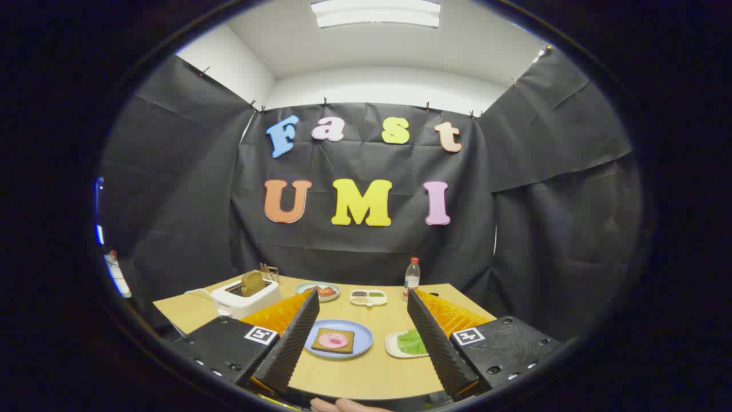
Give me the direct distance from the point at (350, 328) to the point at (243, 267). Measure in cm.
~95.8 centimeters
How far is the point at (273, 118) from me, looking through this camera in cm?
~111.0 centimeters
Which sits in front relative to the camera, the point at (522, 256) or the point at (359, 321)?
The point at (359, 321)
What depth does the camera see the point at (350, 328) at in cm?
~44.0 centimeters
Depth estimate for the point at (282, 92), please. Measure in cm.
~125.4 centimeters
